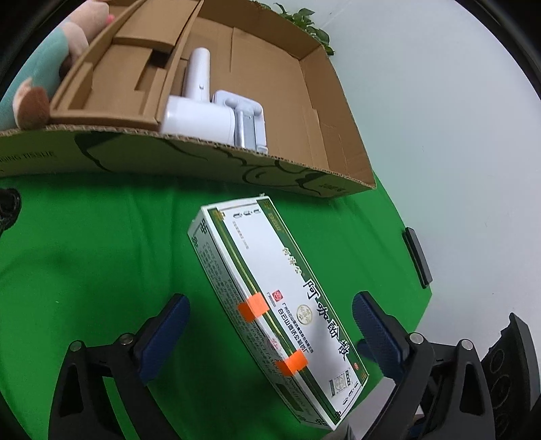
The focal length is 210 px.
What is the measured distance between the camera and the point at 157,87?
0.321ft

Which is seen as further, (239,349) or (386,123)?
(386,123)

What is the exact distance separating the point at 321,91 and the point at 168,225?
34.5 centimetres

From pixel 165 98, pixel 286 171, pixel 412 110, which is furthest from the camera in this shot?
pixel 412 110

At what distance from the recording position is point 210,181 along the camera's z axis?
0.176 meters

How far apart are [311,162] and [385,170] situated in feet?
1.510

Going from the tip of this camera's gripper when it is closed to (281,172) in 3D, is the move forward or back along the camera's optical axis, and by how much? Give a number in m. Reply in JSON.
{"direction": "forward", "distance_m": 0.045}

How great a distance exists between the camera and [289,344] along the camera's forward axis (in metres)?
0.107

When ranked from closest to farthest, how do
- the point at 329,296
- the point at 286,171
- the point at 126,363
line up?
the point at 126,363 < the point at 286,171 < the point at 329,296

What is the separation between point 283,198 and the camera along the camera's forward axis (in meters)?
0.227

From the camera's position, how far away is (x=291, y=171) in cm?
17.6

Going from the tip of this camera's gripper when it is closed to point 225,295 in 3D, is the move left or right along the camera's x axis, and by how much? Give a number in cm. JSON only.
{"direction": "left", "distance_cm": 2.9}

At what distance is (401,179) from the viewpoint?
0.548m

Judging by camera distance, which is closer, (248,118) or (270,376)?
(270,376)

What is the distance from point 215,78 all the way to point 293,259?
9.28 inches

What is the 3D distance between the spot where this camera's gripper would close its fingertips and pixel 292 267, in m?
0.020

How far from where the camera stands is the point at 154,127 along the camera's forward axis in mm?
94

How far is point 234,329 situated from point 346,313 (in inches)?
5.25

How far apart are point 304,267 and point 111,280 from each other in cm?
12.9

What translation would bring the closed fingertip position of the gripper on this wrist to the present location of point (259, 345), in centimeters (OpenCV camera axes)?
(-0.7, 3.4, -1.5)

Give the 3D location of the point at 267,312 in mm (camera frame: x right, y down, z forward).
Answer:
(-2, 44, 110)

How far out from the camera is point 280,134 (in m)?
0.249

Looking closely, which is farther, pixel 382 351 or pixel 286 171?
pixel 286 171

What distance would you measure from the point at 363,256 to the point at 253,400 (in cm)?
23.9

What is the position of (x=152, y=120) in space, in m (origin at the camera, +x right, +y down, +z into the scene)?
(-0.067, -0.065, 0.091)

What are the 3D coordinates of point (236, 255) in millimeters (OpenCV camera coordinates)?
(-20, 12, 118)

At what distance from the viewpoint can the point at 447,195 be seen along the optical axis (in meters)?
0.432
